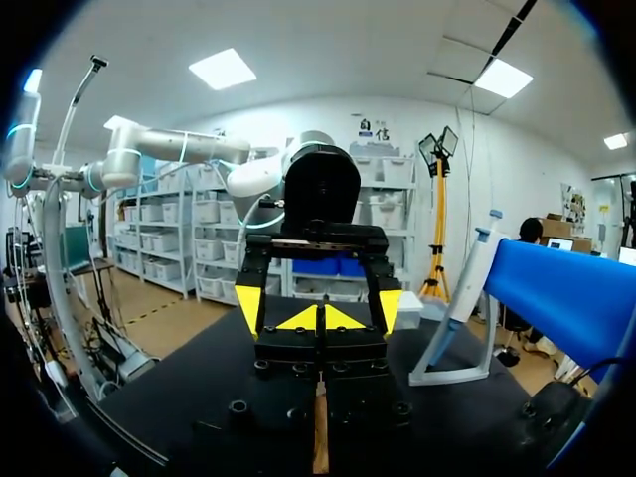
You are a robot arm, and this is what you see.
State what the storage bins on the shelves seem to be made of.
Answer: The storage bins seem to be made of plastic.
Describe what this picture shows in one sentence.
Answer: A wide-angle view of a lab or workshop shows a black gripper with yellow markings over a dark table, with a robot arm, shelves of bins, a yellow work-light stand and a blue sheet on a white frame around it.
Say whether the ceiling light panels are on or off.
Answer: on
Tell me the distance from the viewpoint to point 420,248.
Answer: 7.2 feet
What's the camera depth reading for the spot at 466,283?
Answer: 0.7 feet
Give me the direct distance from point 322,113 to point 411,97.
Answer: 3.9 feet
